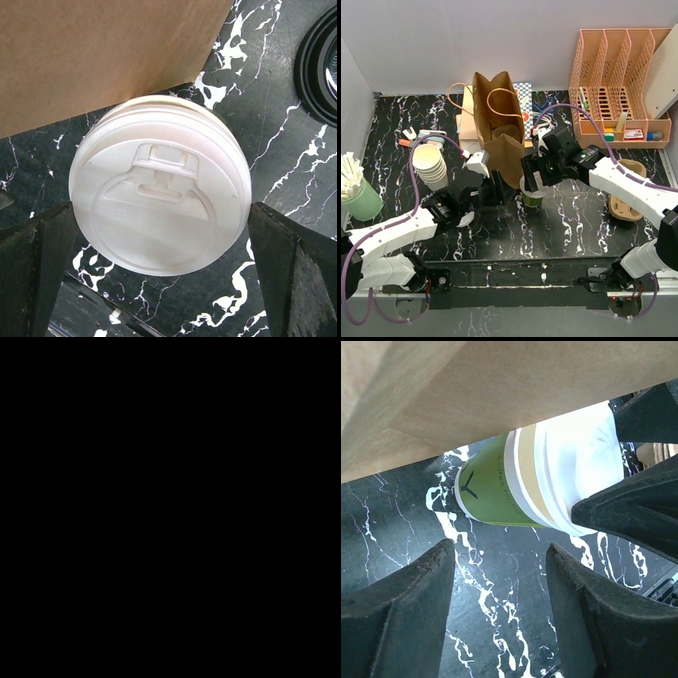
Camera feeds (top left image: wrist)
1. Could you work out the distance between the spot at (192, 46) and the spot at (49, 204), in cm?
about 22.4 cm
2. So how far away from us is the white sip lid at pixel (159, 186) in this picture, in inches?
about 5.1 in
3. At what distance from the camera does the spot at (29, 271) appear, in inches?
about 4.0 in
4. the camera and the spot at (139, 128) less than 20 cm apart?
yep
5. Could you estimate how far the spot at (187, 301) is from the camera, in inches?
about 12.0 in
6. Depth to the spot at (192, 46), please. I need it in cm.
about 17.2 cm
